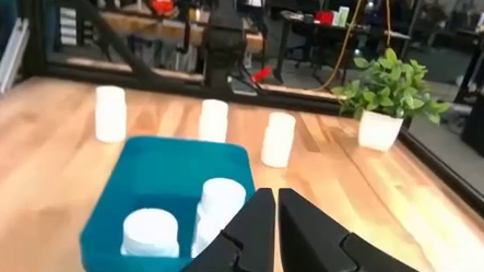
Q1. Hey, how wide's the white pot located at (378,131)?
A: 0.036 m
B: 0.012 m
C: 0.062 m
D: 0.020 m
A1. C

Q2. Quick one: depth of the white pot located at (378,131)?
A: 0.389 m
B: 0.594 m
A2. B

